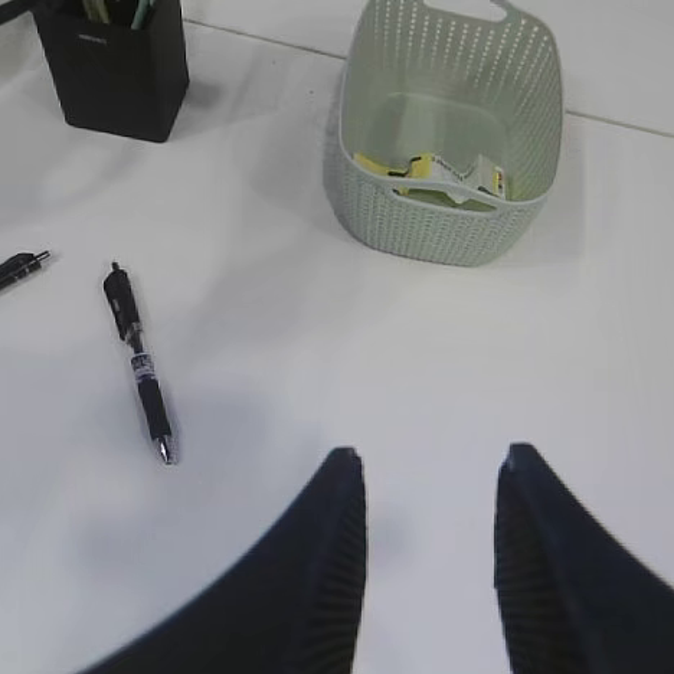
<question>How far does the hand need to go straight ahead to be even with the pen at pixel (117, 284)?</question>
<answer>13.2 in</answer>
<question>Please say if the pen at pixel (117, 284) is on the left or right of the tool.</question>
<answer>left</answer>
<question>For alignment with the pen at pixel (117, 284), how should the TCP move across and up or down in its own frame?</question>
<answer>left by 7.7 in; down by 3.8 in</answer>
